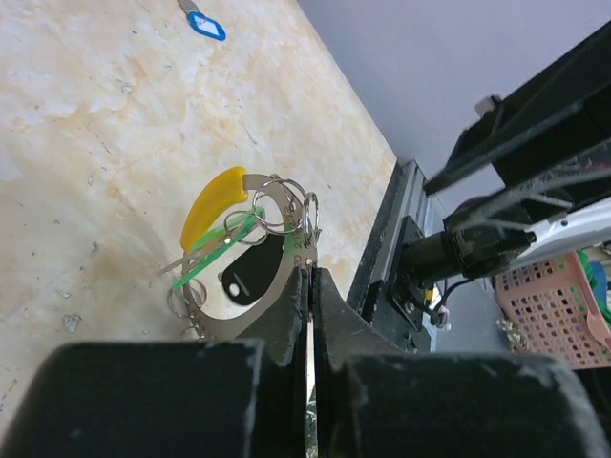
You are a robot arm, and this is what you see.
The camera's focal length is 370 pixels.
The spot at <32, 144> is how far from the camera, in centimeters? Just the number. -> 20.3
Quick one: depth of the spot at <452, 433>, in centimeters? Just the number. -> 2.9
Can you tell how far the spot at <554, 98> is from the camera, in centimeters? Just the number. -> 15.3
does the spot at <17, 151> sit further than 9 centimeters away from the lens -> Yes
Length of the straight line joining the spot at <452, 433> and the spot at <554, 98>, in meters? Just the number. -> 0.168
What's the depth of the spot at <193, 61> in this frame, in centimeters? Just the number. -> 34.0
